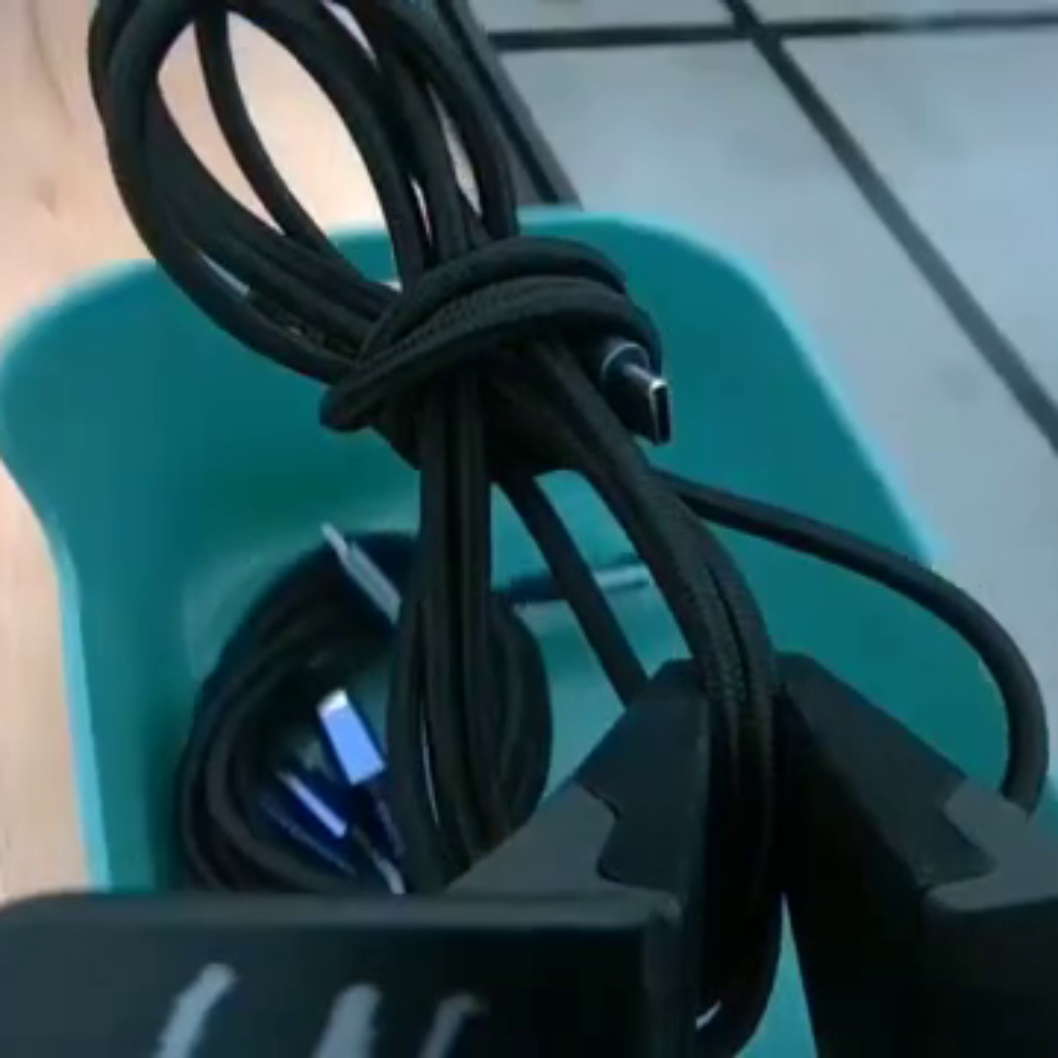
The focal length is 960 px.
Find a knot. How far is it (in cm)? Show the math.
Position in the image: (524, 295)
Edges: (320, 404), (618, 278)
Size in pixels = sqrt((618 - 320)^2 + (404 - 278)^2) = 324 px
Actual size ≈ 3.8 cm
Distance from the camera = focal length * actual size / size in pixels = 960 * 3.8 / 324 = 11.3 cm
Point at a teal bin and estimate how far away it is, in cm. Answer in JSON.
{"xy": [186, 474], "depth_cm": 18.8}
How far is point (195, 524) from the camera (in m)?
0.199
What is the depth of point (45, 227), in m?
0.258
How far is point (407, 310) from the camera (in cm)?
10.6
